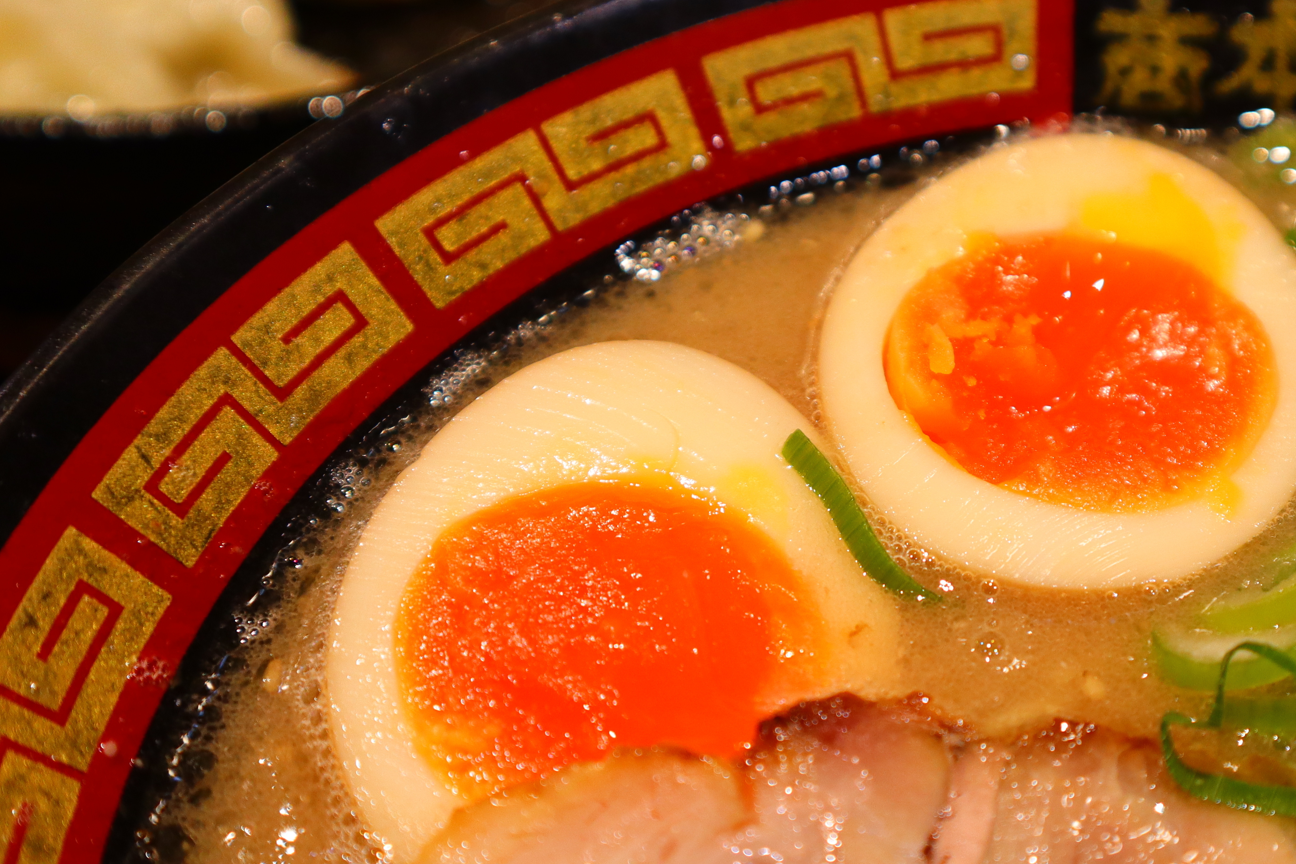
What distance separates the second soft-boiled egg half at 590,587 from the camera? Answer: 13.6 cm, roughly.
From the camera, how far is the orange egg yolk at 596,634? Answer: Roughly 13.4 cm from the viewpoint.
If you stretched a string from the white egg white at 570,448 straight to the orange egg yolk at 596,634, how long would it be? Answer: It's about 1.7 cm.
Checking: how far is the spot at 85,779 from my camera right now? Answer: Depth: 12.5 cm.
Judging from the image, how far is the spot at 85,779 from the second soft-boiled egg half at 590,587? Answer: ~4.0 cm
Estimate the distance that separates the spot at 1286,740 and the spot at 522,331. Answer: approx 7.6 cm
Guess how far the white egg white at 570,448 is from the lens. Answer: Maybe 14.2 cm.
